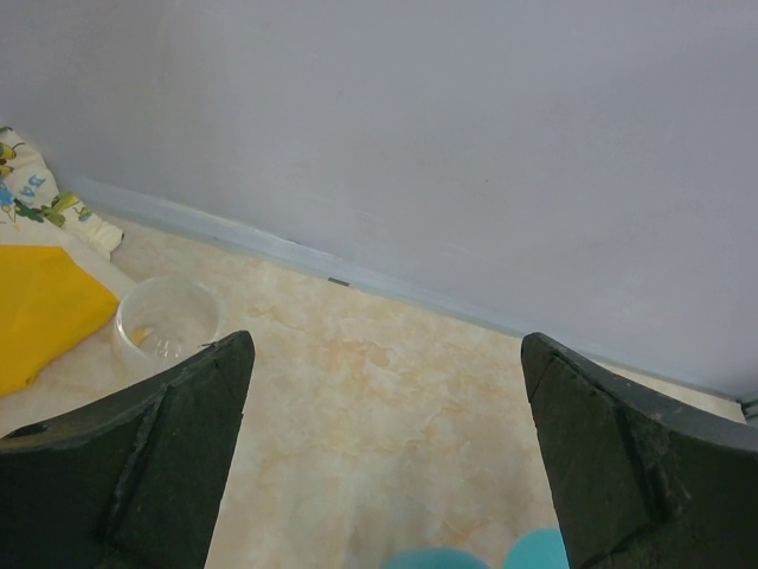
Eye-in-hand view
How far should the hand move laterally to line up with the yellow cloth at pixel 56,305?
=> left: 28 centimeters
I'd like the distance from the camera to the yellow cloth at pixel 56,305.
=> 38 centimeters
